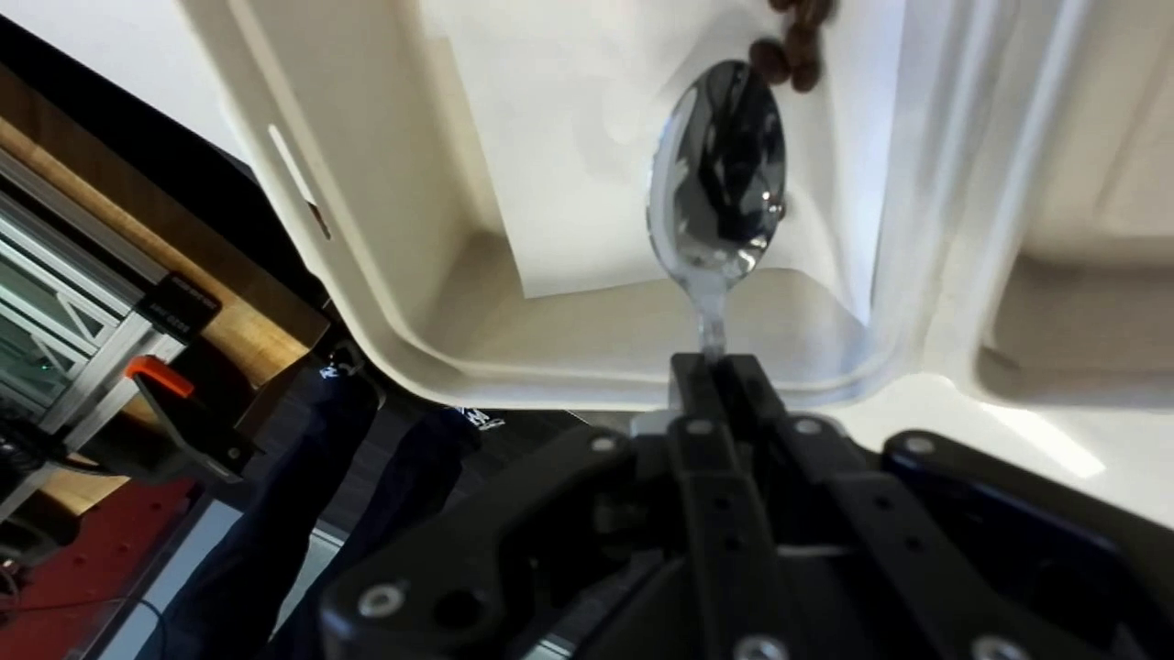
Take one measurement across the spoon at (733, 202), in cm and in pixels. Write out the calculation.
Physical span ≈ 3.3 cm
Opposite edges: (649, 195), (784, 207)
Apparent span = √((784 - 649)² + (207 - 195)²) = 136 px
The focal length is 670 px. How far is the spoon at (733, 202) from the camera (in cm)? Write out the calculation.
Depth = focal length · physical span / apparent span = 670 · 3.3 / 136 = 16.3 cm
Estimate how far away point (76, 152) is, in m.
0.413
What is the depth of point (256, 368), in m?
0.504
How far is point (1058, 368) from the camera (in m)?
0.193
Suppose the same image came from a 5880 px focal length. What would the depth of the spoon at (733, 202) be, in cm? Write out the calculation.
Depth = focal length · physical span / apparent span = 5880 · 3.3 / 136 = 142.7 cm
